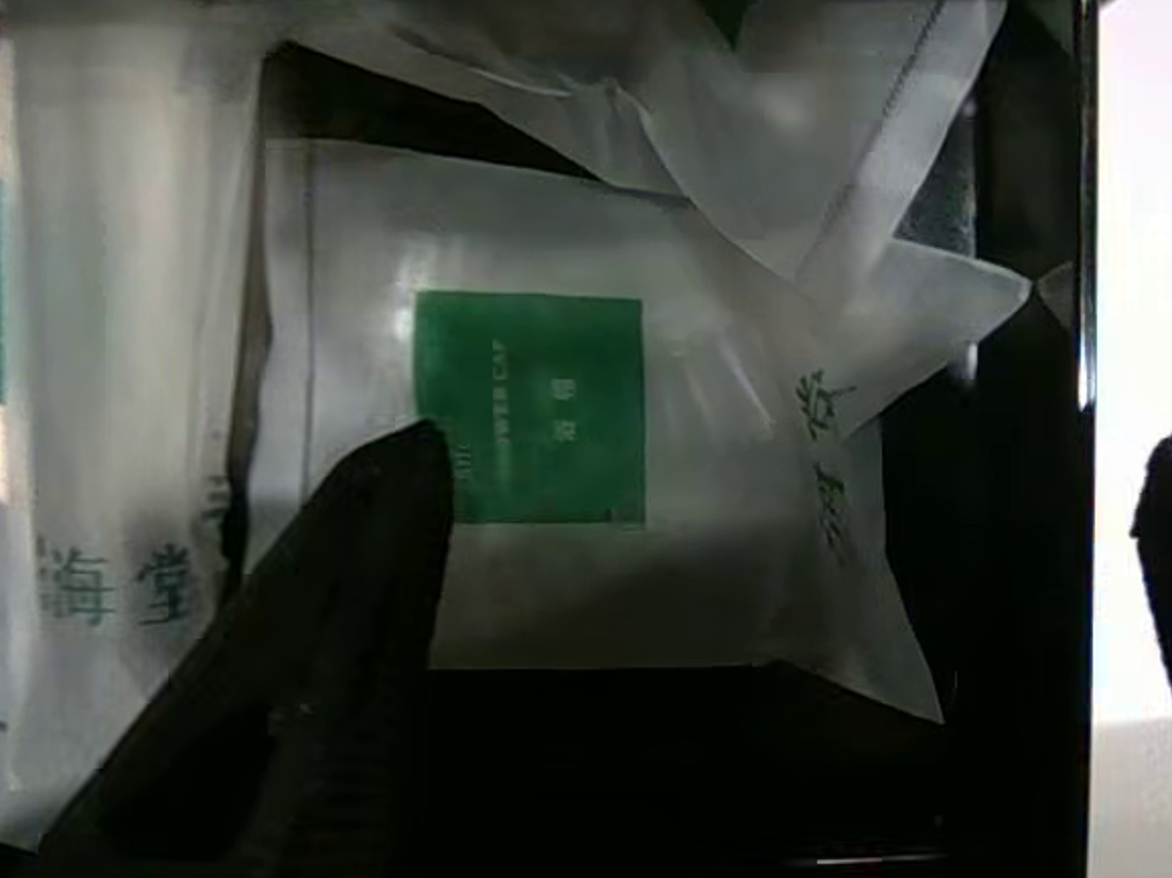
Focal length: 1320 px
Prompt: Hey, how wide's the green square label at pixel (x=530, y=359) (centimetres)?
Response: 2.9 centimetres.

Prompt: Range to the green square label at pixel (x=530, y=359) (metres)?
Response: 0.167 metres.

